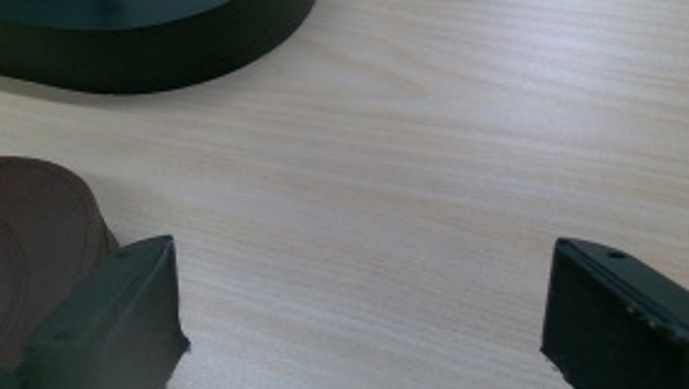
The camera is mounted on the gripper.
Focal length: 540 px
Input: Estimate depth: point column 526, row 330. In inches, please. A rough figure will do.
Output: 6 in
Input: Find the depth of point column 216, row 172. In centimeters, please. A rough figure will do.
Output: 18 cm
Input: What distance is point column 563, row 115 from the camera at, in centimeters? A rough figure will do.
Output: 20 cm
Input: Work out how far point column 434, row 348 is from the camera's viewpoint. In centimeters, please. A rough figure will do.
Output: 15 cm
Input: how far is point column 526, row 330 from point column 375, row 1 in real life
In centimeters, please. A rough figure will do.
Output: 16 cm
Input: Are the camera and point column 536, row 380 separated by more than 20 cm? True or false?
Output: False
